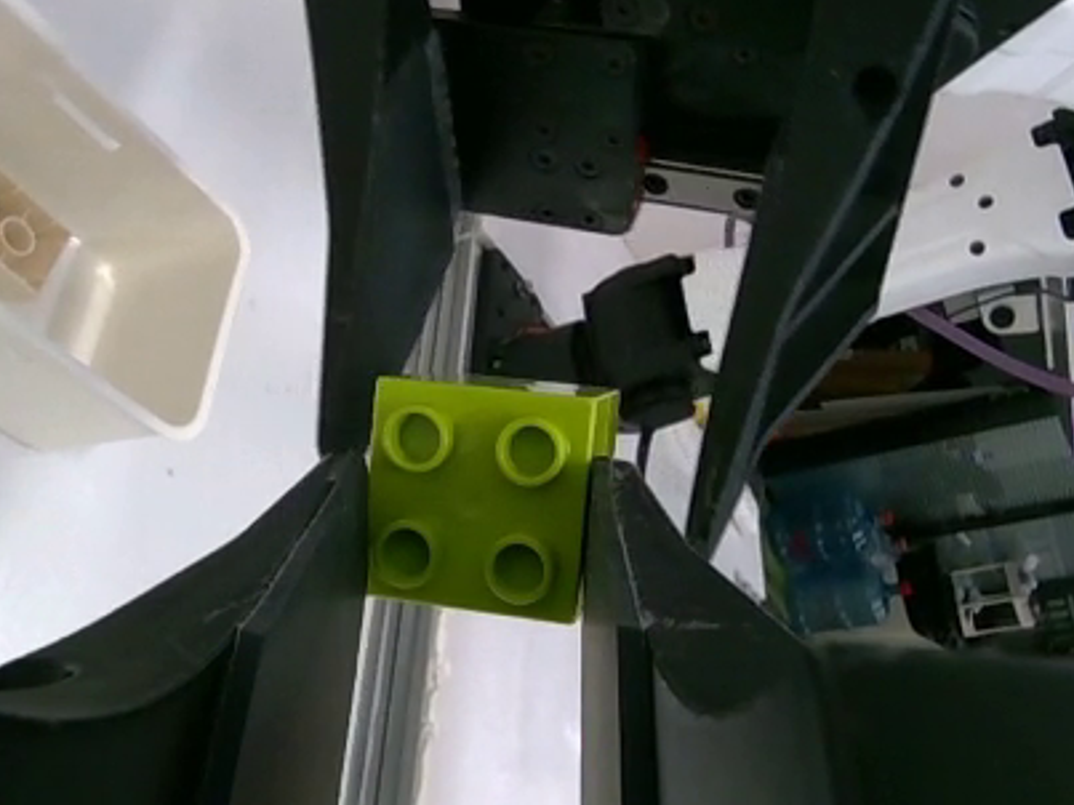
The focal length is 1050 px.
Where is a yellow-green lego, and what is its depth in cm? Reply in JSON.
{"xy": [481, 465], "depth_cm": 14.7}
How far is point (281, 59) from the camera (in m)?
0.549
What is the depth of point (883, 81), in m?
0.160
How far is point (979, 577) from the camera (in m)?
4.787
